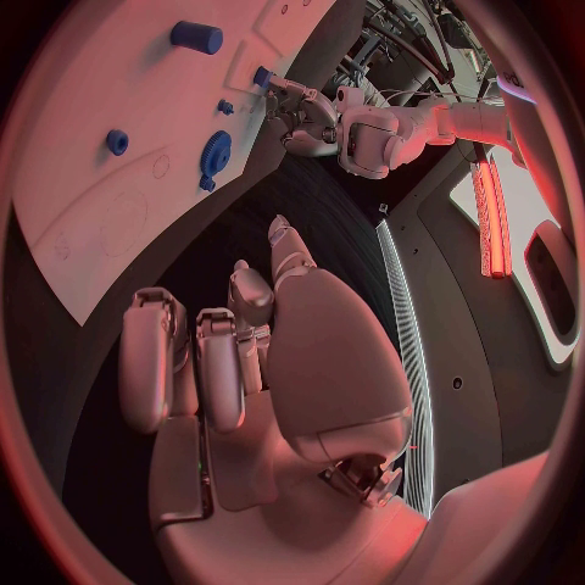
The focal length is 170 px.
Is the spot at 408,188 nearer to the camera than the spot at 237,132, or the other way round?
The spot at 237,132.

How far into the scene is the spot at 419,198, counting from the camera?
1.87 meters.

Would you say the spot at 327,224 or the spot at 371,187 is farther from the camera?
The spot at 371,187.

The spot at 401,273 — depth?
1.78 meters.

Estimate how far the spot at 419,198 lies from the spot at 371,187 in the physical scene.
0.79 meters.

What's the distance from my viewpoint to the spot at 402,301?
1.60 meters.

